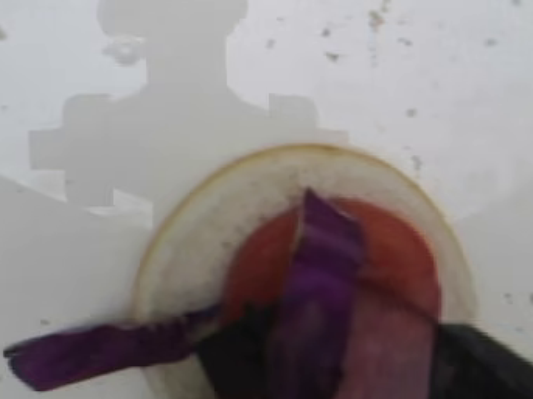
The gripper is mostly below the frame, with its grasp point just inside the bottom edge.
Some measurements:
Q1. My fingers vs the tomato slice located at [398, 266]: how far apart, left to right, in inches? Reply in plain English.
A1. Lining my fingers up with the tomato slice located at [398, 266] takes a sideways move of 2 inches right.

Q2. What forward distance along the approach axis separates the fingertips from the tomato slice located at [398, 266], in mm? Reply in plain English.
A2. Along the tool axis, the tomato slice located at [398, 266] sits beyond the tool tip by 75 millimeters.

